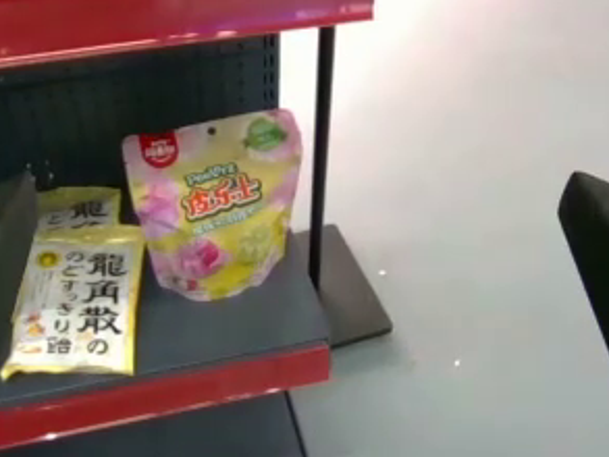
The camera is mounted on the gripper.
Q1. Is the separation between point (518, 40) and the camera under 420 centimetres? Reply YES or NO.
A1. YES

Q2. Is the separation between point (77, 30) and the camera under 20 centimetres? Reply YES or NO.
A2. NO

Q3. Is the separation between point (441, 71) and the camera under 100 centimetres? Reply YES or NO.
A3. NO

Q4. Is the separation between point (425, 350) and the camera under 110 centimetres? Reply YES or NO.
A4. NO

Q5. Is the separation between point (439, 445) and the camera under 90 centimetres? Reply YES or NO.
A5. NO

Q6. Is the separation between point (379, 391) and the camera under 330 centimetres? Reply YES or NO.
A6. YES

